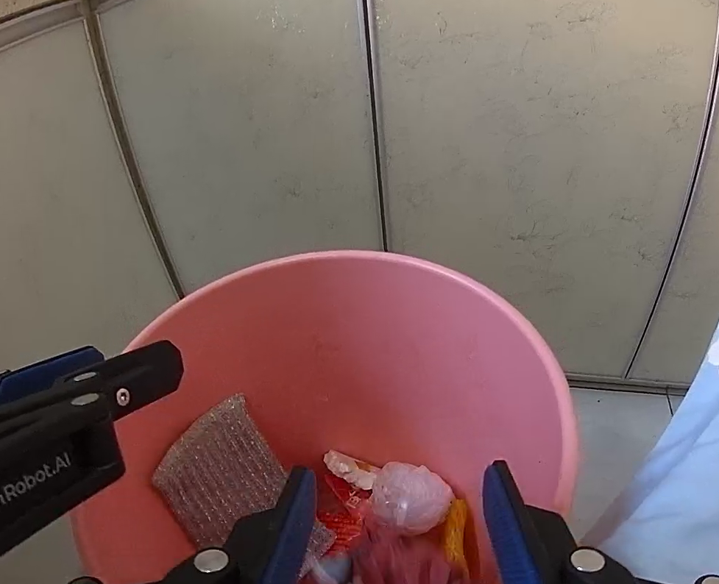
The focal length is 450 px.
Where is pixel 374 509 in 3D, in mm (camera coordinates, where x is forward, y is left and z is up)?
(304, -9, -158)

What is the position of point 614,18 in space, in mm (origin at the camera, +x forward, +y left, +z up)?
(359, -255, 303)

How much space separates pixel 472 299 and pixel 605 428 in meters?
0.585

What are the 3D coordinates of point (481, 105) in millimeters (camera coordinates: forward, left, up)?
(471, -132, 215)

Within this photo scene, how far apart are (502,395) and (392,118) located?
38.9 centimetres

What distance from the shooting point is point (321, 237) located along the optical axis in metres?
0.641

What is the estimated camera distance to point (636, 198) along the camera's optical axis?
0.478 meters

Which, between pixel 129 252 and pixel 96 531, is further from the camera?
pixel 129 252

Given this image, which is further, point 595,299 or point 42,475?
point 595,299

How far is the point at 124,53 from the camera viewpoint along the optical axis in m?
0.503

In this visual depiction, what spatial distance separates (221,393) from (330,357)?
0.076 metres

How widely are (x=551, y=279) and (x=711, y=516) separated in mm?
500

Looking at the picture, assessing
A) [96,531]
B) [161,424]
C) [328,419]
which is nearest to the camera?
[96,531]

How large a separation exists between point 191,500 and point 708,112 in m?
0.621

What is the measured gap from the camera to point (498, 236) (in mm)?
570

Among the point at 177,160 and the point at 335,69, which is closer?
the point at 335,69

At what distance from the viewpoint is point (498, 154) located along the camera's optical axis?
0.501 m

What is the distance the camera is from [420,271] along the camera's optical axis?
0.244 meters

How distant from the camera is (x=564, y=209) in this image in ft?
1.707

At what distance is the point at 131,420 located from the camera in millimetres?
212

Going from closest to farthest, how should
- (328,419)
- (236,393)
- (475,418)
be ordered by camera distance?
(475,418), (236,393), (328,419)

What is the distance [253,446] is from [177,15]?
0.517m

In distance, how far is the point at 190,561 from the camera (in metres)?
0.070
